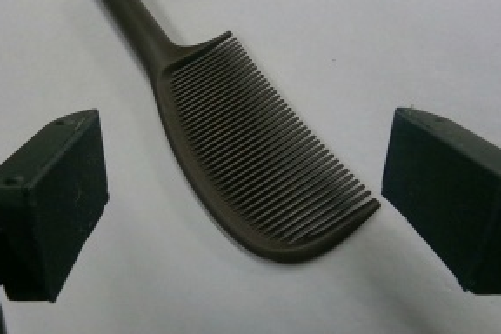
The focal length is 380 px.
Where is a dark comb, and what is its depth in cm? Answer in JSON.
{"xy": [284, 197], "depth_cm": 14.4}
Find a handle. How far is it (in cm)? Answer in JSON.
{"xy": [159, 53], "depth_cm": 18.3}
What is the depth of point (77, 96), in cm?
20.0
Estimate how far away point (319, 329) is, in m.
0.119
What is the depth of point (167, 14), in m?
0.209
